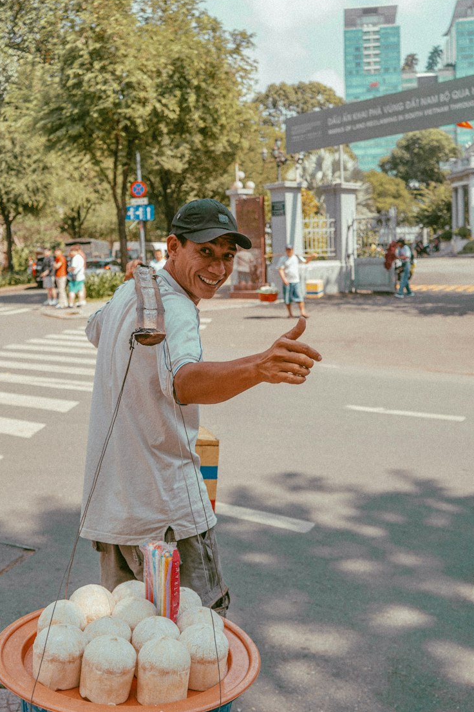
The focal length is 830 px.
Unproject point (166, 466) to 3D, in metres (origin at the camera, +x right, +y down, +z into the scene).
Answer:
(-0.22, 0.34, 2.61)

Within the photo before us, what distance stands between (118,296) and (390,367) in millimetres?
9866

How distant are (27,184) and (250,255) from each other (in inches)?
547

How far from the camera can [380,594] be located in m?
4.62

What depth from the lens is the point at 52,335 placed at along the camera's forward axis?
1685 cm

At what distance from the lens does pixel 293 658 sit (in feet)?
13.1

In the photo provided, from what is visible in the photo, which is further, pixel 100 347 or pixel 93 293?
pixel 93 293

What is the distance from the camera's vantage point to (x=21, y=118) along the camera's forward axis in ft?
94.6

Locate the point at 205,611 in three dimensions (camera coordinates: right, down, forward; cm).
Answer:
(-9, 69, 229)

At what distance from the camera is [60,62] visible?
24900 millimetres

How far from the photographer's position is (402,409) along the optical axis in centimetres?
915

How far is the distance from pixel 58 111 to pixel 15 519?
21774 mm

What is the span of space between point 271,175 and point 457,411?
140 feet

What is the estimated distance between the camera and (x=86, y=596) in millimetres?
2342

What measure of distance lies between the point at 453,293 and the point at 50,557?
2035 centimetres

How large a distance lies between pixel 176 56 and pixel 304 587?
2283cm

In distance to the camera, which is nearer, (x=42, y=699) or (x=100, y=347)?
(x=42, y=699)

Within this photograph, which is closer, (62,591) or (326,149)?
(62,591)

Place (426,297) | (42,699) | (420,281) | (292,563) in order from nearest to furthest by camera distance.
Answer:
(42,699), (292,563), (426,297), (420,281)

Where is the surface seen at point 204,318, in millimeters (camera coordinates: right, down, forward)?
(-733, -838, 18748)

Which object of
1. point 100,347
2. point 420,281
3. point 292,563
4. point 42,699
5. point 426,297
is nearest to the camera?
point 42,699

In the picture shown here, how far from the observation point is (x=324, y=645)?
13.4ft

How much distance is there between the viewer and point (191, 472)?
2671 millimetres
